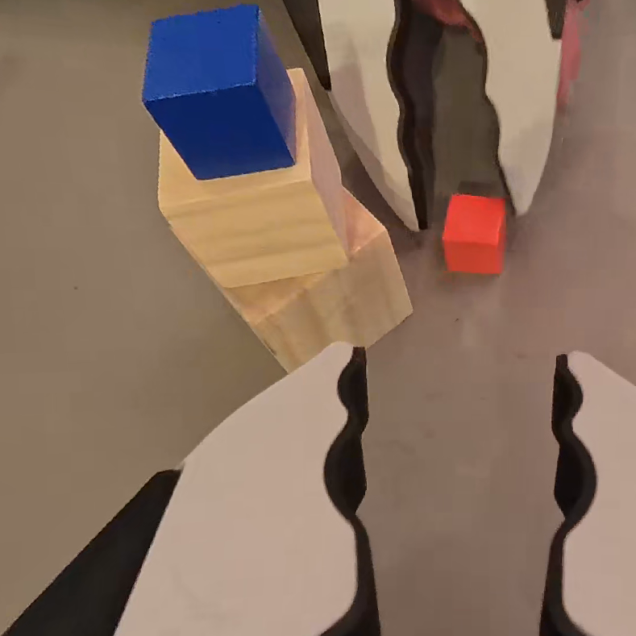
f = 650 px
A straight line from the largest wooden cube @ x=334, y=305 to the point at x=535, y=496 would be 0.090 metres long.
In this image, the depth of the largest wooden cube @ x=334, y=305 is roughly 0.213 metres.
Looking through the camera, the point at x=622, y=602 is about 0.065 metres away.
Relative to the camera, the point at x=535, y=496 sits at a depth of 0.195 metres.
